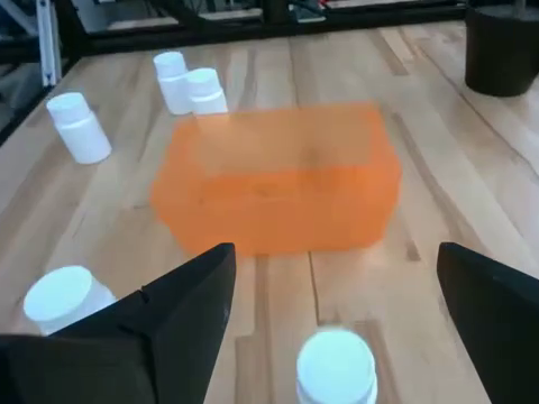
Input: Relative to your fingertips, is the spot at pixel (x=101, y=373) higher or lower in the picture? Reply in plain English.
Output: In the picture, the spot at pixel (x=101, y=373) appears lower than the fingertips.
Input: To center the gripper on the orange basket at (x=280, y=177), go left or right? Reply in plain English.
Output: To center on the orange basket at (x=280, y=177), the arm must translate left.
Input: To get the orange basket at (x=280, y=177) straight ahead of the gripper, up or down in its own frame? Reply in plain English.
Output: In the gripper's own frame, the vertical direction toward the orange basket at (x=280, y=177) is down.
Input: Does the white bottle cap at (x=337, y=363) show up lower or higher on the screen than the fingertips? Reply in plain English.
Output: In the picture, the white bottle cap at (x=337, y=363) appears lower than the fingertips.
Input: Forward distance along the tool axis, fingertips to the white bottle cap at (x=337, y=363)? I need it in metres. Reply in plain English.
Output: Counting only the direction the gripper points, the white bottle cap at (x=337, y=363) is ahead of the jaw tips by 0.03 metres.
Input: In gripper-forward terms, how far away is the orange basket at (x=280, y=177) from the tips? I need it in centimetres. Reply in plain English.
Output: The approach depth from the fingertips to the orange basket at (x=280, y=177) is about 26 centimetres.
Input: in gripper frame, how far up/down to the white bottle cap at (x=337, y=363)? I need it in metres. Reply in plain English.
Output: The up/down offset of the white bottle cap at (x=337, y=363) from the tool axis, in the tool frame, is 0.07 metres down.
